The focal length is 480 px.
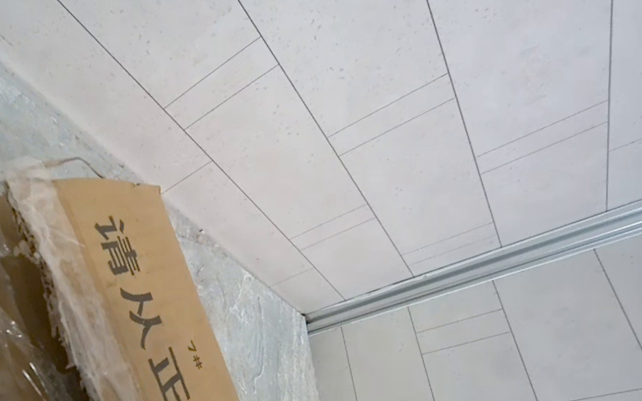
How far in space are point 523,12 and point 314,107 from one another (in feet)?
0.640

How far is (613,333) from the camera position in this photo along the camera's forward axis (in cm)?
81.6

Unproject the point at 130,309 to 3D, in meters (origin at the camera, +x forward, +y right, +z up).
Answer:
(0.149, -0.063, -0.034)

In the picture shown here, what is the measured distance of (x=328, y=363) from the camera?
0.938 m

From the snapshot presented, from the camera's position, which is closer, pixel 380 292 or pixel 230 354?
pixel 230 354

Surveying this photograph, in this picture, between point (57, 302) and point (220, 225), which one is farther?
point (220, 225)

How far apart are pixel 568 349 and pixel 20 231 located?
2.794ft

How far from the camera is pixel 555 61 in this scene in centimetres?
62.1

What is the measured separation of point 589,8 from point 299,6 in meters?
0.267

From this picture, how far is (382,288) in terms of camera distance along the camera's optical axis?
3.104 feet

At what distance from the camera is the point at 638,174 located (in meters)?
0.810

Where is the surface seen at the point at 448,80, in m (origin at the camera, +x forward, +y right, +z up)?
(0.604, 0.120, 0.110)

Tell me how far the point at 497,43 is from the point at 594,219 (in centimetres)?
40.7

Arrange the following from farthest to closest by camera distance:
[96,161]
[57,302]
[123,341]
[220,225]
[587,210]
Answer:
[587,210], [220,225], [96,161], [123,341], [57,302]

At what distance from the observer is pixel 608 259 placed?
0.869m

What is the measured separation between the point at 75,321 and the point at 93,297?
0.041 ft

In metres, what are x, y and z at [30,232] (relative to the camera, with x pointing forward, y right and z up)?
(0.119, -0.080, -0.007)

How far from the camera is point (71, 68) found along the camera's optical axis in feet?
1.502

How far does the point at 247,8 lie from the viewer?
0.477 meters

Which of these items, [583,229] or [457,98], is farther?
[583,229]

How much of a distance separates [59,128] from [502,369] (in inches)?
29.00

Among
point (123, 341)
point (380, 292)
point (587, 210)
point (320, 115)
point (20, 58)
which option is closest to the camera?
point (123, 341)

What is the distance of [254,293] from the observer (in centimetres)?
74.1
